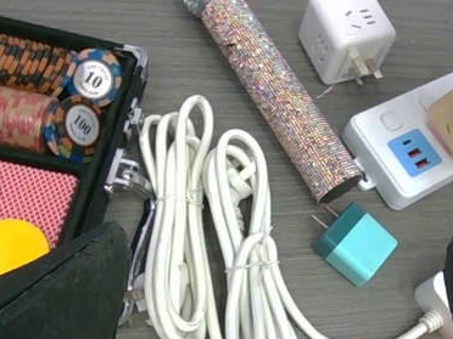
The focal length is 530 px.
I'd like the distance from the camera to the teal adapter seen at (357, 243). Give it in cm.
36.5 centimetres.
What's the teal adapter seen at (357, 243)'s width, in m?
0.044 metres.
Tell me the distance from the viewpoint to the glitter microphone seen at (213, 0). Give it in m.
0.419 metres.
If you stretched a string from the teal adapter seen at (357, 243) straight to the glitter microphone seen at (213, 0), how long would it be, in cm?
22.4 centimetres.
